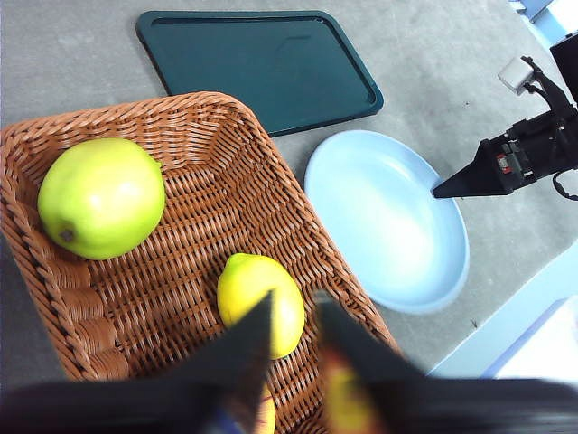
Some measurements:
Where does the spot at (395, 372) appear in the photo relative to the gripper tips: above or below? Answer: The spot at (395, 372) appears below the gripper tips in the photo.
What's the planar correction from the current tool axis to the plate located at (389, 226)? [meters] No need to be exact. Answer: The gripper should go 0.10m right and 0.09m down.
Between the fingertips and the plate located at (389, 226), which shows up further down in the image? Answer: In the image, the fingertips appear further down.
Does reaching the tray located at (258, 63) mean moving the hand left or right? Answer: The answer is left.
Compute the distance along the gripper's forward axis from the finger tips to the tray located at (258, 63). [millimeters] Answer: The tray located at (258, 63) is 391mm ahead.
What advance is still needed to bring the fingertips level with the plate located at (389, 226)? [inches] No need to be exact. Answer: Still 12in.
